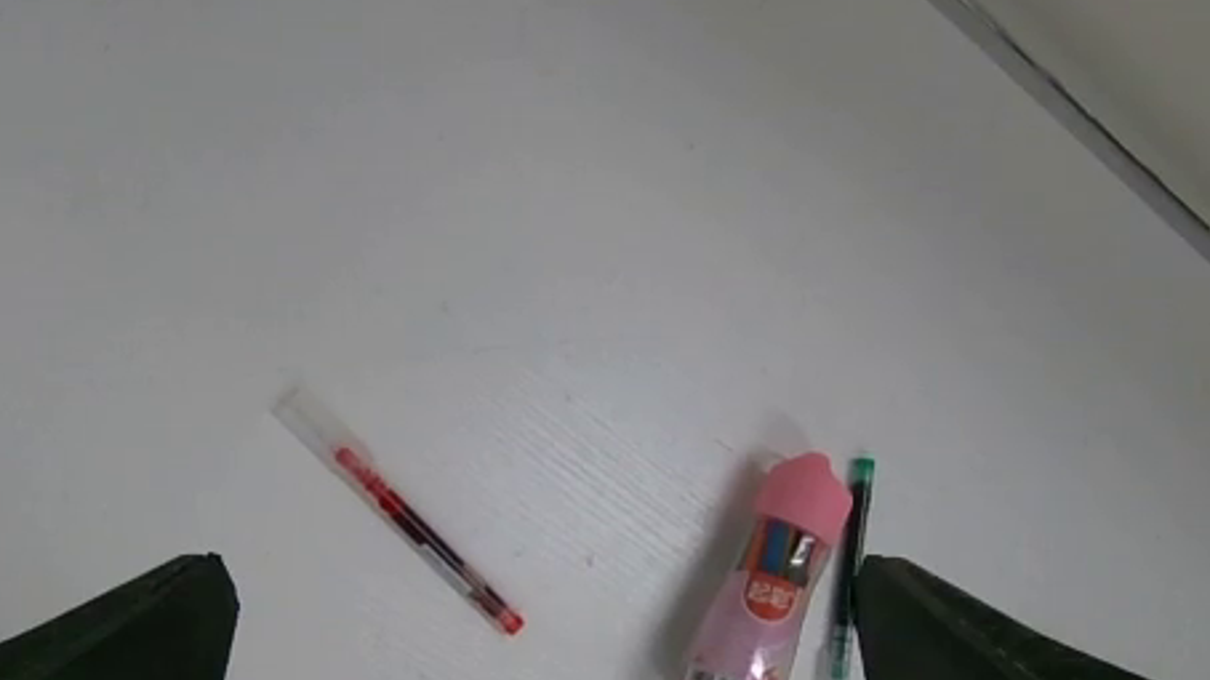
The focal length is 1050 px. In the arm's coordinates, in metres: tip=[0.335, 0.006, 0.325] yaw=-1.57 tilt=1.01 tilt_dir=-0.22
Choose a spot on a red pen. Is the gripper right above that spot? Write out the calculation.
Red pen: at (299, 409)
Where the gripper would land: (327, 561)
Error right in the picture ~ -0.012 m
Error up in the picture ~ 0.065 m
Picture right, in the arm's axes = (cos(yaw), sin(yaw)) = (cos(-1.57), sin(-1.57)) = (0.001, -1.000)
Picture up, in the arm's axes = (-sin(yaw), cos(yaw)) = (1.000, 0.001)
Move = error right * picture right + error up * picture up = -0.012 * (0.001, -1.000) + 0.065 * (1.000, 0.001) = (0.065, 0.012) m
New position = tip + move = (0.335, 0.006) + (0.065, 0.012) = (0.400, 0.018) m
Length of the move = sqrt(0.065**2 + 0.012**2) = 0.066 m
Lined up (within 0.02 m)? 0.066 >= 0.02, so no
